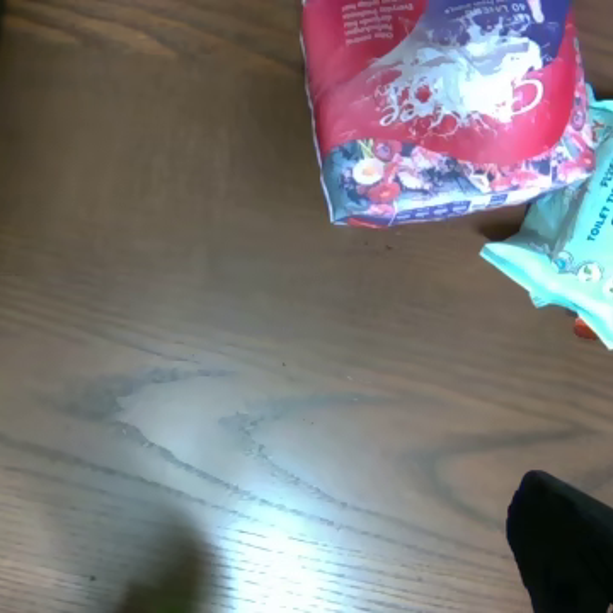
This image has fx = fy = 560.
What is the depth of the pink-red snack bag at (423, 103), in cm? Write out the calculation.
True size ≈ 13.2 cm
Edges: (315, 116), (584, 84)
Size in pixels = sqrt((584 - 315)^2 + (116 - 84)^2) = 271 px
Depth = focal length * true size / size in pixels = 560 * 13.2 / 271 = 27.3 cm
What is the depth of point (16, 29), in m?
0.335
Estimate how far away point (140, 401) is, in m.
0.345
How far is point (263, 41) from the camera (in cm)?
32.8
